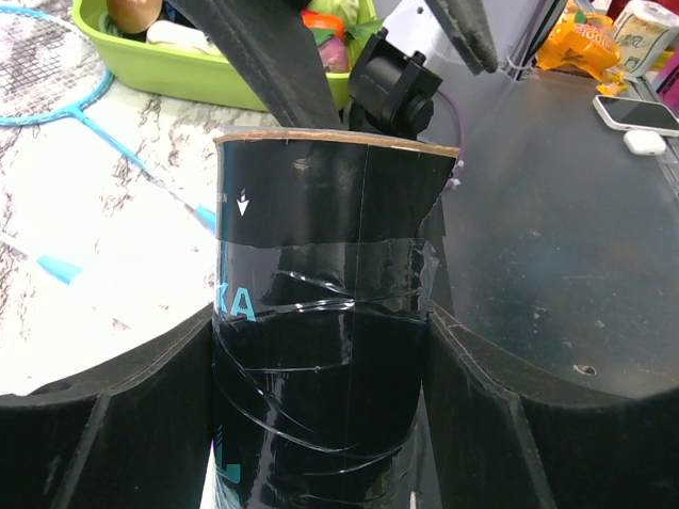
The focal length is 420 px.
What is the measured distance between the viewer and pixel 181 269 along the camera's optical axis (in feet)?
1.315

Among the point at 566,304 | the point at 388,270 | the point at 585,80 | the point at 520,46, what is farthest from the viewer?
the point at 585,80

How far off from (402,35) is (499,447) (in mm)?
407

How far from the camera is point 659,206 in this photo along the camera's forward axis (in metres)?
0.593

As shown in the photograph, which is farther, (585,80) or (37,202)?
(585,80)

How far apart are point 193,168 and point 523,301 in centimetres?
39.7

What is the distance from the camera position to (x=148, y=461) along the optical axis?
8.2 cm

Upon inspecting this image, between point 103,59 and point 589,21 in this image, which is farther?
point 589,21

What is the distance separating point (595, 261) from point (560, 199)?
10.1 centimetres

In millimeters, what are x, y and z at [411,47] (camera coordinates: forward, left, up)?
(394, -69, 195)

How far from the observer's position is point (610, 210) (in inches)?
22.38

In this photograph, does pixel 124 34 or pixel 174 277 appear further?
pixel 124 34

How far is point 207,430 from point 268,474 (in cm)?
2.2

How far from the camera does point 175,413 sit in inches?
3.73

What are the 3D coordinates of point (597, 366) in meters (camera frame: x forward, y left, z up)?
(0.425, -0.267, -0.116)

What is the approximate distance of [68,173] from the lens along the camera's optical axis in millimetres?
438

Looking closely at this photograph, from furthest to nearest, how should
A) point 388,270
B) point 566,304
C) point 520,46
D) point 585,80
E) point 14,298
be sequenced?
point 585,80
point 520,46
point 566,304
point 14,298
point 388,270

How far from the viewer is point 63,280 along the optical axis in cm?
36.3

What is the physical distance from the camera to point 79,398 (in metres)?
0.065

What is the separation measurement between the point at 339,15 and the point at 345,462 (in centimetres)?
60.4

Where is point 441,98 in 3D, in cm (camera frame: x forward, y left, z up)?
(63.9, -15.7, 23.8)

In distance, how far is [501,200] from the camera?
538 mm
